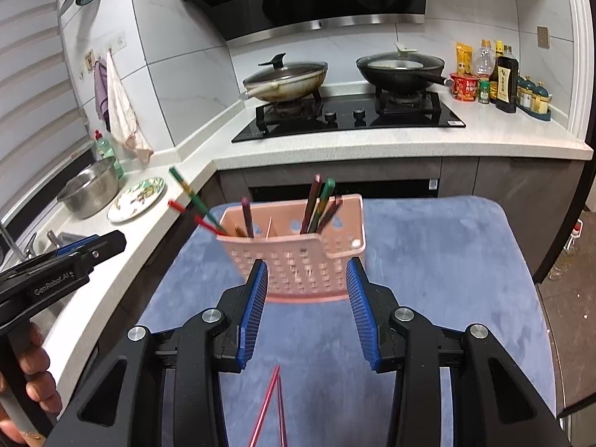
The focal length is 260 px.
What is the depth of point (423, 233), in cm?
43.7
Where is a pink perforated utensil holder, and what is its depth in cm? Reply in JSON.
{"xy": [308, 264], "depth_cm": 32.0}
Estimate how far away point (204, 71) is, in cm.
89.1
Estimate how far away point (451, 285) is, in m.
0.340
